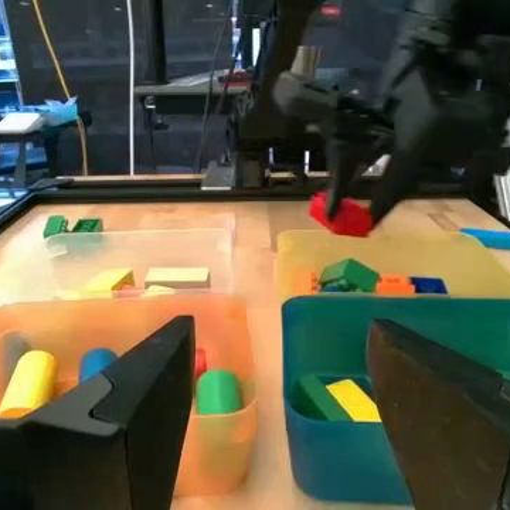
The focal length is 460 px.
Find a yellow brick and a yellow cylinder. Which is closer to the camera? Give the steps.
Yellow brick: at (169, 276), depth ≈ 45.0 cm
Yellow cylinder: at (30, 388), depth ≈ 30.6 cm
Comparison: 30.6 < 45.0
Closer: yellow cylinder
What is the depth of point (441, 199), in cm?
74.8
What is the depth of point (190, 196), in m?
0.764
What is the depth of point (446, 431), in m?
0.071
